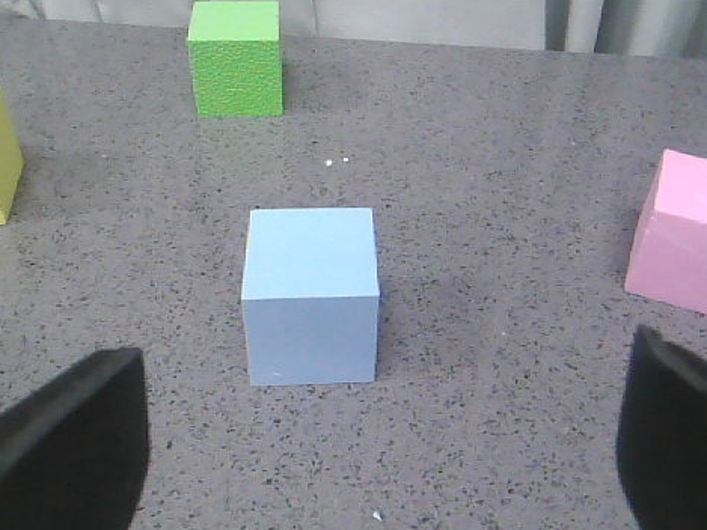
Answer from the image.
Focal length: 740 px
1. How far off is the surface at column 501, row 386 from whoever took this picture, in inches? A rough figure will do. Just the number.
14
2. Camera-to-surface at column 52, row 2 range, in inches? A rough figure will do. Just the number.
25
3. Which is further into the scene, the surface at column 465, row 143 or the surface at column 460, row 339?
surface at column 465, row 143
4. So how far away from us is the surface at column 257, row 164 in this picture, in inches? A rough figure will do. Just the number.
19
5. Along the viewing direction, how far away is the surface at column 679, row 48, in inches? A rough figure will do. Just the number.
25
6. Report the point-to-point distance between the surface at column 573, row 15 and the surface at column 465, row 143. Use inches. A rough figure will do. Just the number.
7
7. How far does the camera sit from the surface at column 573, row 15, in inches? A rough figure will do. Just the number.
24
